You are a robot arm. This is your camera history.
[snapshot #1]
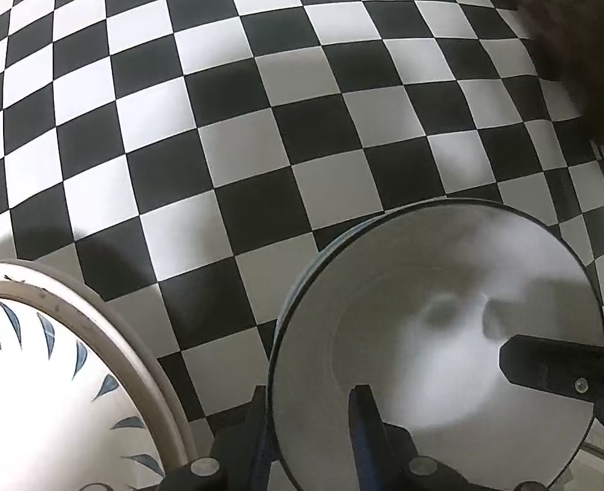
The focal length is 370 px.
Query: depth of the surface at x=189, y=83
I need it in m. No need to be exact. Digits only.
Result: 0.20
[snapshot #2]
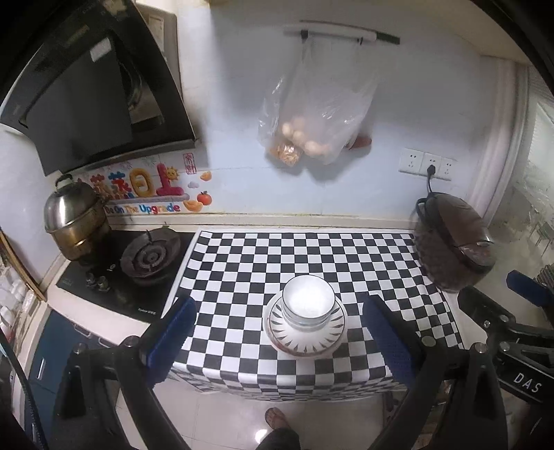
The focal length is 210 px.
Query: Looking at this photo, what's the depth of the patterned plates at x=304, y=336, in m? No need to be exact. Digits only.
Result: 0.42
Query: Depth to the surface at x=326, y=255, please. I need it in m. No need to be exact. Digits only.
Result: 0.64
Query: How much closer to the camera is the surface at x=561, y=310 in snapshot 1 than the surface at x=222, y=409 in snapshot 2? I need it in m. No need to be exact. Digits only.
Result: 0.68
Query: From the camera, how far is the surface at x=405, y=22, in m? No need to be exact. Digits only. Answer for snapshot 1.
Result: 0.23
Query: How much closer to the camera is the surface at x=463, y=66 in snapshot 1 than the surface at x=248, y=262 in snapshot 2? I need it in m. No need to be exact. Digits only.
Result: 0.39
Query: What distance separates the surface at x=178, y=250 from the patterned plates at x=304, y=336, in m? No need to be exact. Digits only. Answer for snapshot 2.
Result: 0.46
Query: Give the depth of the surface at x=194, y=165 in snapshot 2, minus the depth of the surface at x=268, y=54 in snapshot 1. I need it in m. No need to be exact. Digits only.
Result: 0.43
